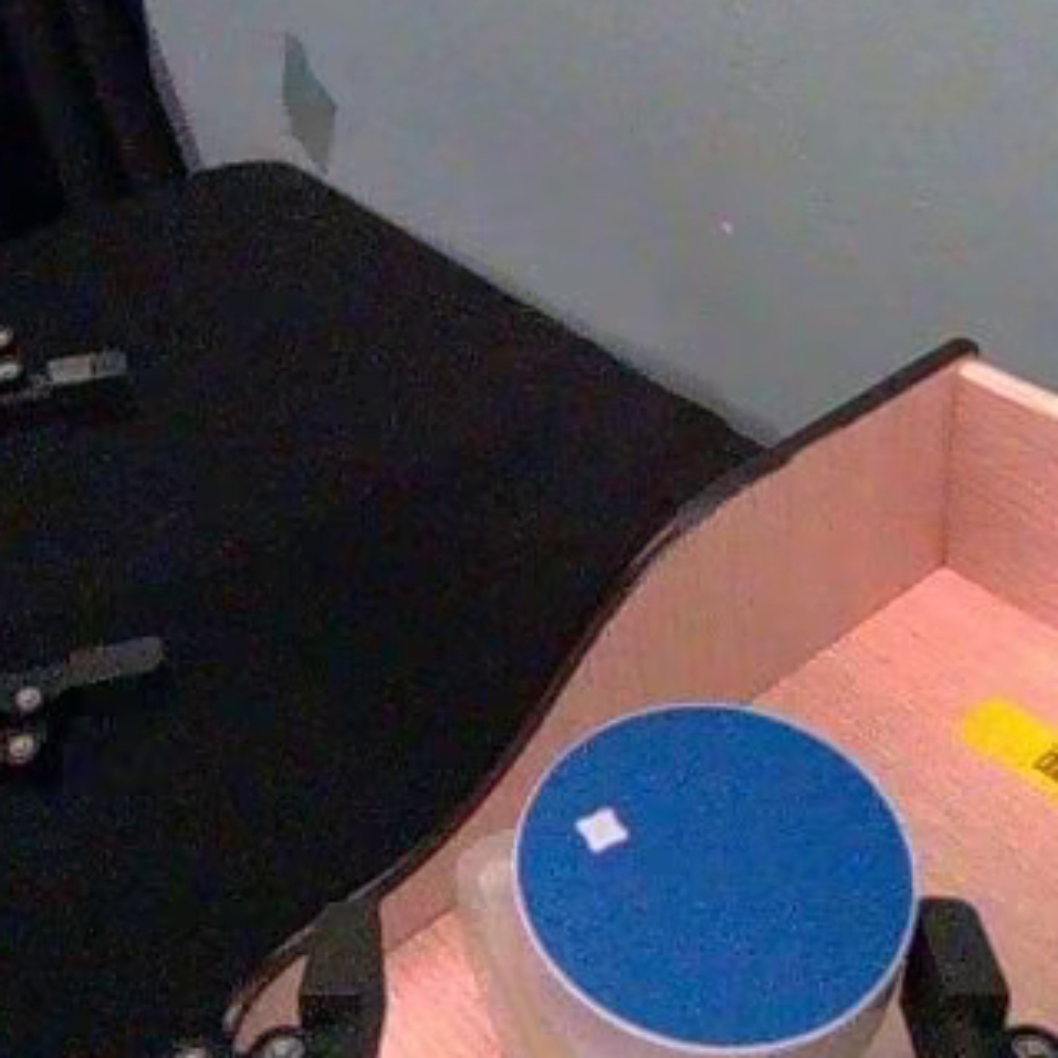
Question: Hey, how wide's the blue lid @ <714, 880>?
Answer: 46mm

